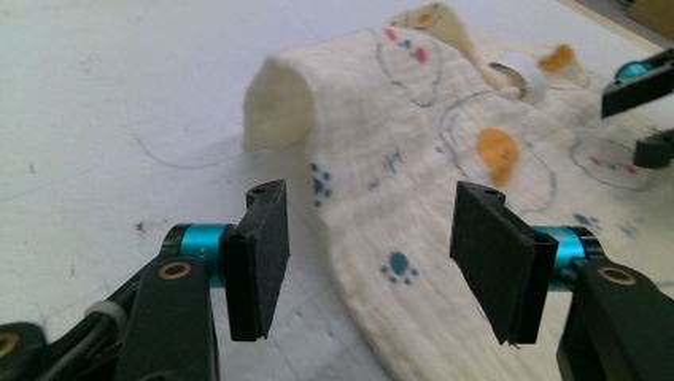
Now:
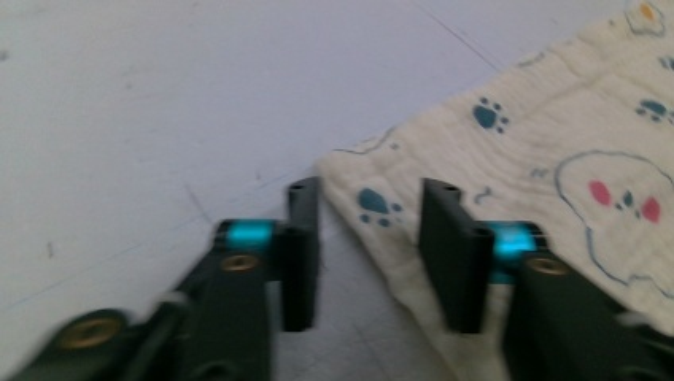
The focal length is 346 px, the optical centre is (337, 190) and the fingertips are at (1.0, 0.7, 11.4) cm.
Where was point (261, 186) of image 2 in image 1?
[187, 136]
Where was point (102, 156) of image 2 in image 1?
[68, 114]
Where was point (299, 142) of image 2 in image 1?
[216, 110]
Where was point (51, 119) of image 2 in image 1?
[25, 89]
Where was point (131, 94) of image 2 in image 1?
[89, 76]
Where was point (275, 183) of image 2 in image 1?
[198, 134]
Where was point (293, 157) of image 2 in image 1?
[211, 120]
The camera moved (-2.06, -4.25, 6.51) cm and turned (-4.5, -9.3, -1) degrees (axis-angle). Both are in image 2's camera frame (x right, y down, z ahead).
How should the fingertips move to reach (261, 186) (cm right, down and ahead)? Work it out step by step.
Same point in image 1: (187, 136)
Lens distortion: small
With the camera's turn undone = (187, 136) rotated by (4.5, 9.3, 1) degrees = (249, 109)
Disparity in y = 109 - 186 = -77 px
Pixels from centre = 109 - 190 = -81 px
Depth = (focal length * move down - pixels from centre * move ahead) / disparity = (346 * (-4.25) - (-81) * 6.51) / (-77) = (-1470.5 - (-527.31)) / (-77) = -943.19 / (-77) = 12.2 cm
Right of the camera = (x - centre x) * depth / focal length = (261 - 337) * 12.2 / 346 = -2.7 cm
Down from the camera = (y - centre y) * depth / focal length = (186 - 190) * 12.2 / 346 = -0.1 cm
From the fingertips = (right, down, depth) - fingertips = (-2.7, -0.1, 12.2) - (1.0, 0.7, 11.4) = (-3.7, -0.8, 0.8) cm
Would closing now pinch that exact spot? maybe
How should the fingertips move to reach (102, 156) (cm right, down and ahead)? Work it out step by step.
Same point in image 1: (68, 114)
Lens distortion: small
With the camera's turn undone = (68, 114) rotated by (4.5, 9.3, 1) degrees = (146, 90)
Disparity in y = 90 - 156 = -66 px
Pixels from centre = 90 - 190 = -100 px
Depth = (focal length * move down - pixels from centre * move ahead) / disparity = (346 * (-4.25) - (-100) * 6.51) / (-66) = (-1470.5 - (-651)) / (-66) = -819.5 / (-66) = 12.4 cm
Right of the camera = (x - centre x) * depth / focal length = (102 - 337) * 12.4 / 346 = -8.4 cm
Down from the camera = (y - centre y) * depth / focal length = (156 - 190) * 12.4 / 346 = -1.2 cm
From the fingertips = (right, down, depth) - fingertips = (-8.4, -1.2, 12.4) - (1.0, 0.7, 11.4) = (-9.4, -1.9, 1.0) cm
Would closing now pinch that exact spot? no
